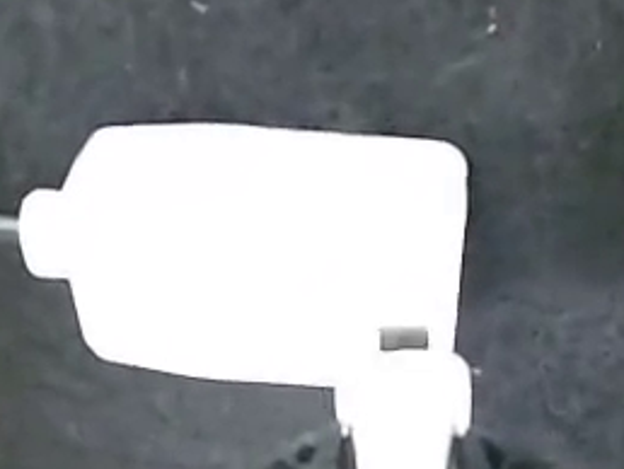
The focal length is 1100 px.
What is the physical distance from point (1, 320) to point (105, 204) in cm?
3.8

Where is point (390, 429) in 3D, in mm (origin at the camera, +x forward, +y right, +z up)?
(128, 9, -23)

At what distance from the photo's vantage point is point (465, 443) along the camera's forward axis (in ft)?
0.418

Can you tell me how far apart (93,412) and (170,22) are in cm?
7.2

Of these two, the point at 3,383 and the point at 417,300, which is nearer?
the point at 417,300

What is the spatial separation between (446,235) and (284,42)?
3.0cm

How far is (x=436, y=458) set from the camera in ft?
0.414

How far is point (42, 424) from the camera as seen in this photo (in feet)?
0.609

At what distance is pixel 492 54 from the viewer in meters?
0.133

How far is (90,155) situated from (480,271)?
0.177 feet

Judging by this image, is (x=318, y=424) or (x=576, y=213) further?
(x=318, y=424)

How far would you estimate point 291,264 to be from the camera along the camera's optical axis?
13.9cm

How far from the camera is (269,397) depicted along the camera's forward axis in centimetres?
17.5

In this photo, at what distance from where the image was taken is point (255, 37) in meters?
0.137

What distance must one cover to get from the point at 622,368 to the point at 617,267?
19 millimetres

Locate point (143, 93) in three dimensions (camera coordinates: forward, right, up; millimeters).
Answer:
(144, -21, 18)

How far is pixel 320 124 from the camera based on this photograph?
5.61 inches

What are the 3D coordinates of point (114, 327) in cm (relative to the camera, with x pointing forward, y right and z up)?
(14.9, -2.6, -1.2)

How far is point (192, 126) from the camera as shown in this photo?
14.6 cm

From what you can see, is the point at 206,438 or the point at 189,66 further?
the point at 206,438
